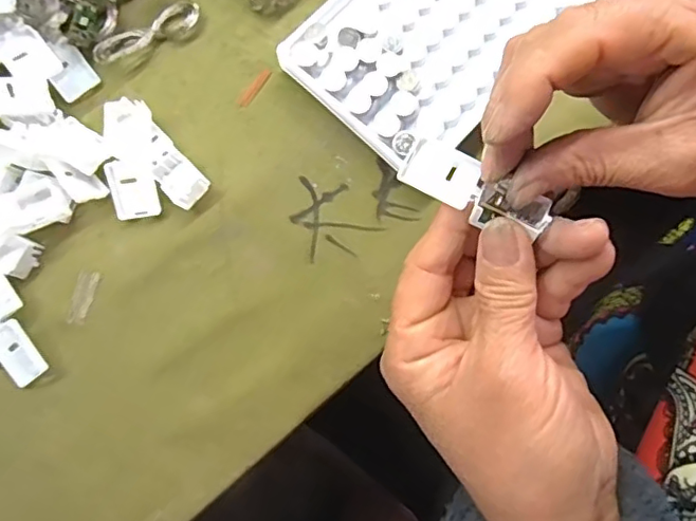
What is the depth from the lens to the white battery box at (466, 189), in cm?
22.3
